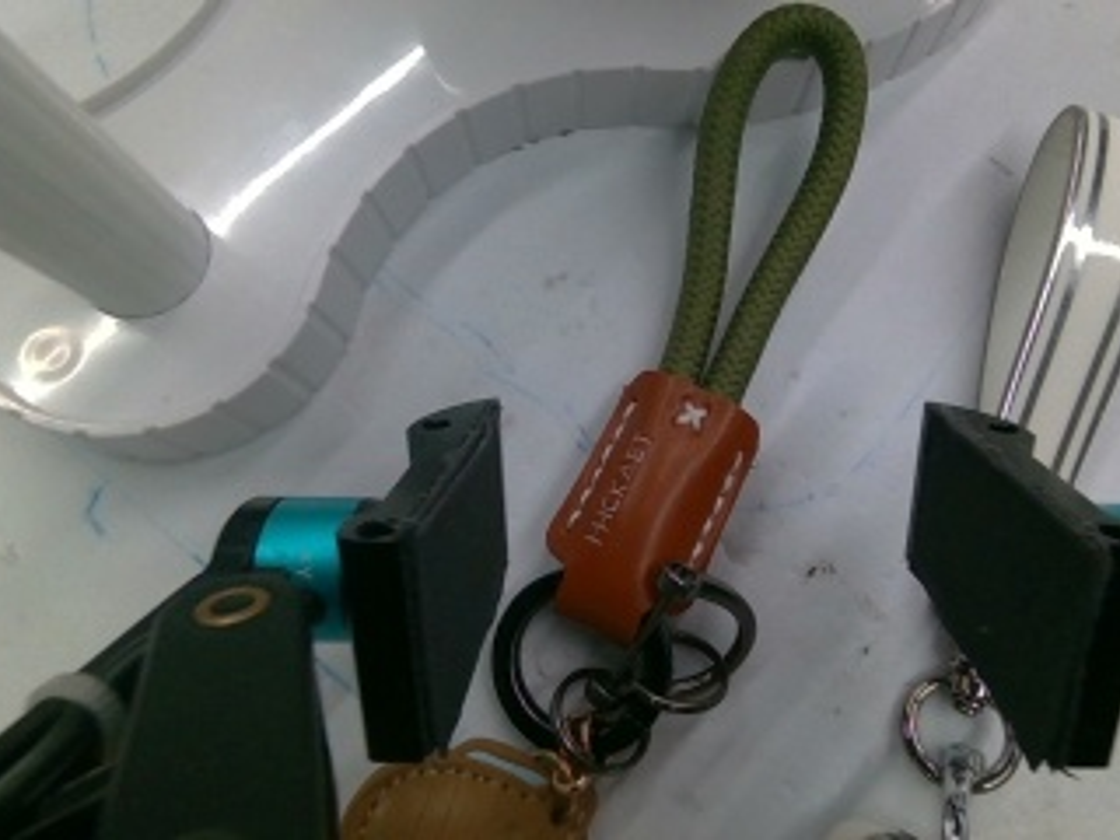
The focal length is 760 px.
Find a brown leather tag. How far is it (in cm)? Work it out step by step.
Position in the image: (638, 519)
Endpoints: (588, 625), (705, 391)
Span in pixels = √((705 − 588)² + (625 − 391)²) = 262 px
Real span ≈ 3.8 cm
Distance = focal length × real span / span in pixels = 760 × 3.8 / 262 = 11.0 cm
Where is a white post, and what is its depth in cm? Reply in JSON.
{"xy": [12, 166], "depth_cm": 8.3}
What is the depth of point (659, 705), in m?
0.11
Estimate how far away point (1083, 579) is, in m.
0.06
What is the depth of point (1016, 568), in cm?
7.5
